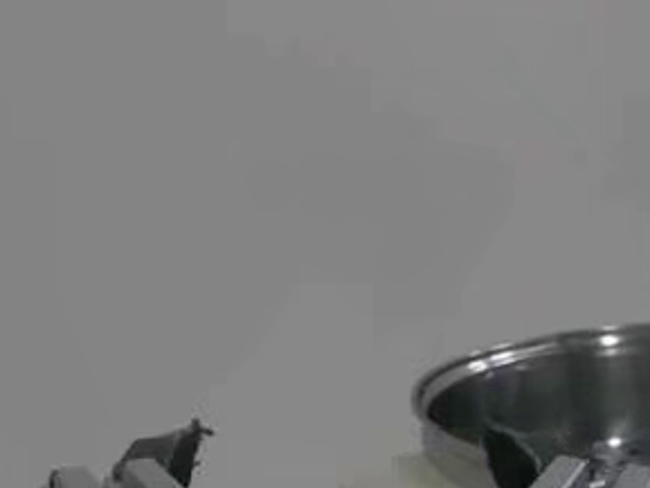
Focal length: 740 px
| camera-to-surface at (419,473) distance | 321 mm |
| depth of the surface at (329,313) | 662 mm |
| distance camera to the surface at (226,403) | 650 mm |
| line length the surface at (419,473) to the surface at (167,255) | 372 mm |
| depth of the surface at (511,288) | 691 mm |
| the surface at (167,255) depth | 635 mm |
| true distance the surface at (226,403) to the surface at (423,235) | 233 mm |
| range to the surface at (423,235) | 673 mm |
